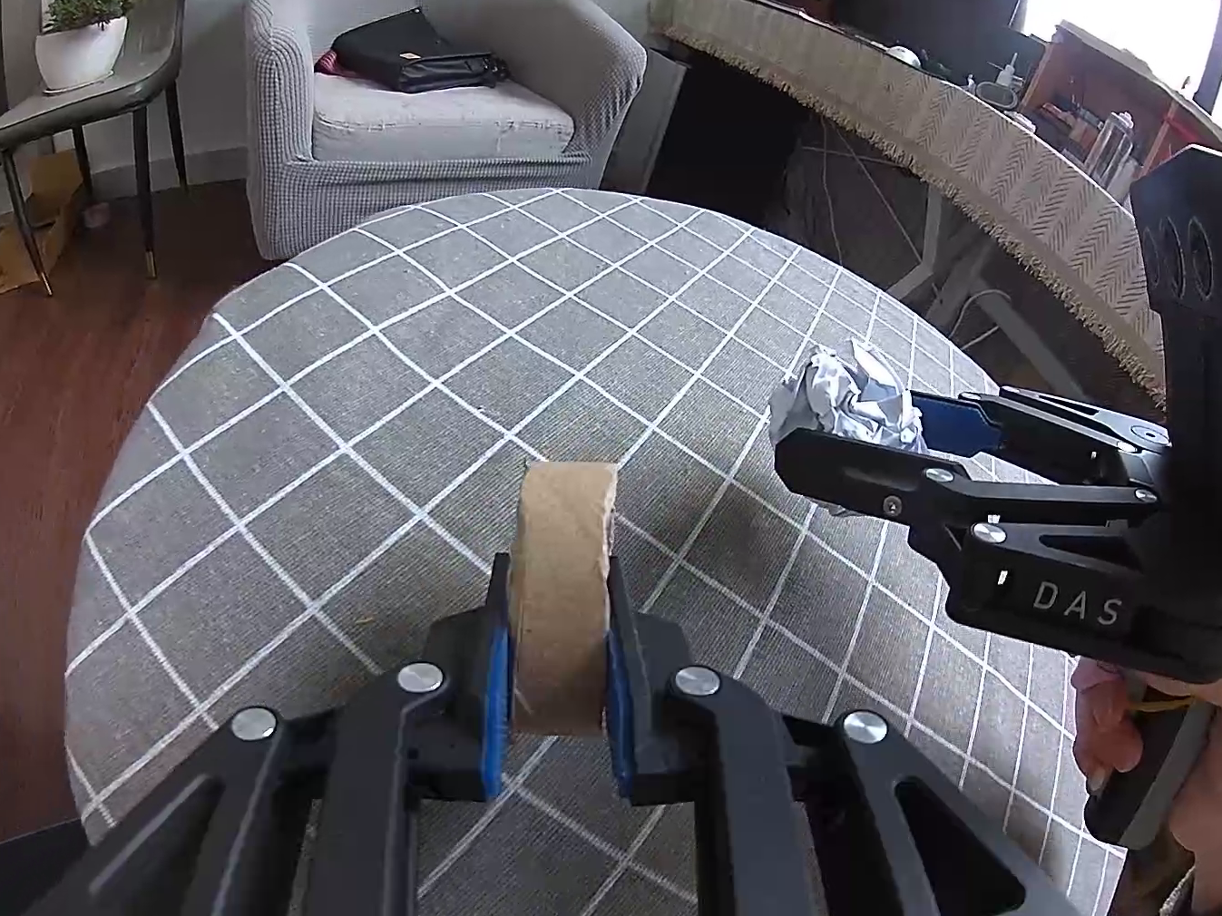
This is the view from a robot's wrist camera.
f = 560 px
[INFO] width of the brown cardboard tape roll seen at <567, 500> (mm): 17
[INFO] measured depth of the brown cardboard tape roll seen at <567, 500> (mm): 108
